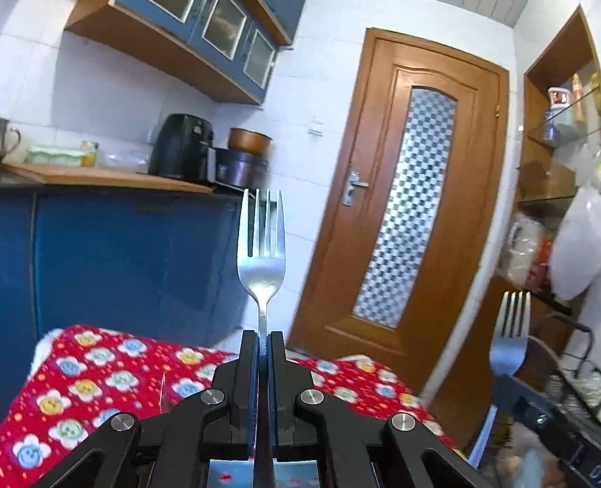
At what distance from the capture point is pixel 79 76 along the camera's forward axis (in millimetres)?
718

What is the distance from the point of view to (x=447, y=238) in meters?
1.362

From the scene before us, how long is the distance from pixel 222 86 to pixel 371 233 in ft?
3.500

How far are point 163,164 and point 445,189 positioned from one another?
132.8cm

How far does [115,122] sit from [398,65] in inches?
57.07

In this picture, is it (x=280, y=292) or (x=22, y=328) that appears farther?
(x=280, y=292)

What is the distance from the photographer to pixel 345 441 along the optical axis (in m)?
0.060

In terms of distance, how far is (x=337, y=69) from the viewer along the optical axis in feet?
4.680

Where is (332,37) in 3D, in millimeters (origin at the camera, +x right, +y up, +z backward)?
(229, 1222, -1408)

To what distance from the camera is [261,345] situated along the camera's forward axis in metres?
0.118

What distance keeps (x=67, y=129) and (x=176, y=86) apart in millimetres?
642

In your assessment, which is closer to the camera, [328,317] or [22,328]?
[22,328]

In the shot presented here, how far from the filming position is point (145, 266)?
0.770 meters

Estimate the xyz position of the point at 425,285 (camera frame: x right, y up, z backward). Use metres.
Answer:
(0.655, -0.203, -1.411)

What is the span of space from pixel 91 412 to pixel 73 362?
0.304 ft

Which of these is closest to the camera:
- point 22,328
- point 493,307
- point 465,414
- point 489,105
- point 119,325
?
point 22,328

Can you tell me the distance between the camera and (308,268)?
1.571m

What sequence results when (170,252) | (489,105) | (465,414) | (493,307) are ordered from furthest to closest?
(489,105) → (493,307) → (465,414) → (170,252)

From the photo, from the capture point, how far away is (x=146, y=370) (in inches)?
12.67

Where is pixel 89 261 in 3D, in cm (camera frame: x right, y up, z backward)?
(-49.4, -3.3, -55.6)

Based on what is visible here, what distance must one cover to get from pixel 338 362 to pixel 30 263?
0.646m

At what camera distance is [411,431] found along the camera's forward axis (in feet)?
0.203

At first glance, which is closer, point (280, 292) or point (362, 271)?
point (362, 271)
